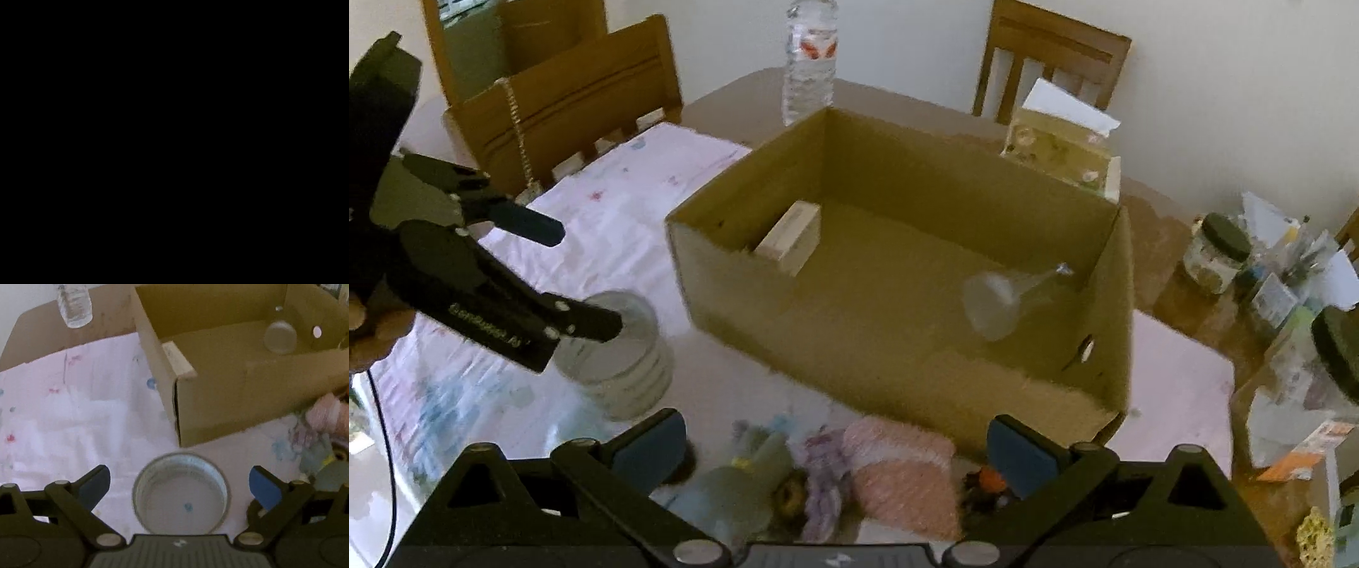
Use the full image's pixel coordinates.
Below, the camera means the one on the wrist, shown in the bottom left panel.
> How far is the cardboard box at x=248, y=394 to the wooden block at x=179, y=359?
11.4 centimetres
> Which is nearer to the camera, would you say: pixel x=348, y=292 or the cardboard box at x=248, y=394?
the cardboard box at x=248, y=394
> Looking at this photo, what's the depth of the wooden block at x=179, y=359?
29.2 centimetres
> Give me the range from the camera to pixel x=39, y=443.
27.6 centimetres
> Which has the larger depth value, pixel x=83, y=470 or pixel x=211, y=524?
pixel x=83, y=470
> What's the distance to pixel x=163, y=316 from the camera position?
34.9 centimetres
